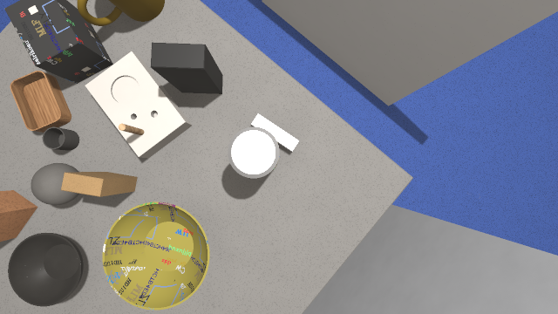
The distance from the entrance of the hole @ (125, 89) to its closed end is 0.3 cm.
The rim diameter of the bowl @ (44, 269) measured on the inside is 9.2 cm.
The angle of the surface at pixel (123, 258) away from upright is 35°.
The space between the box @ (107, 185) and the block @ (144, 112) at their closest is 3.1 cm.
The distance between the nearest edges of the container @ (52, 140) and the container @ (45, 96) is 0.9 cm.
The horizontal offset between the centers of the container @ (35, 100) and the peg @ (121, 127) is 15.9 cm.
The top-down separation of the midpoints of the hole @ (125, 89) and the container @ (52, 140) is 11.7 cm.
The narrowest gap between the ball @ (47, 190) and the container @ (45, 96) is 5.5 cm.
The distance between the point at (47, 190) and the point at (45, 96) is 15.1 cm.
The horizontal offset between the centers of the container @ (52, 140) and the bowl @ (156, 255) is 21.2 cm.
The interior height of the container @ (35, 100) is 2.0 cm.
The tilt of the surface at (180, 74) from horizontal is 90°.
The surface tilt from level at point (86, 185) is 0°.
